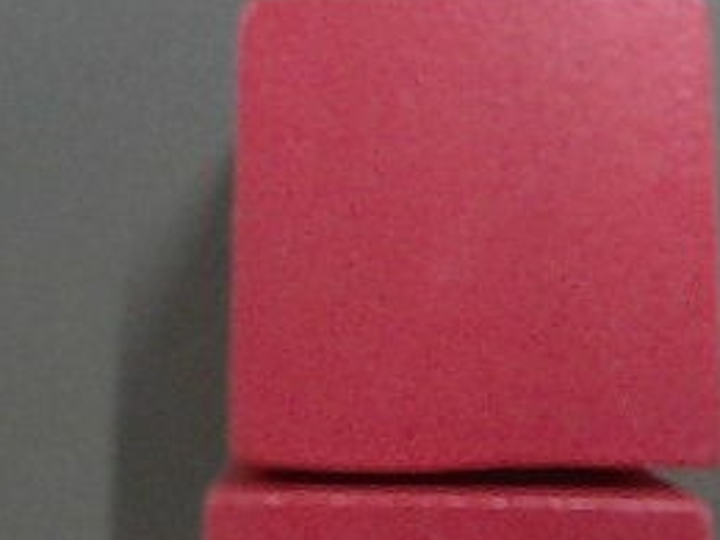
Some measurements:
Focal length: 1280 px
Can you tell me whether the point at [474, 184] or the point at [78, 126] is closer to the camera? The point at [474, 184].
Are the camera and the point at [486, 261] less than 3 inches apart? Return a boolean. False
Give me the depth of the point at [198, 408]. 7 inches.
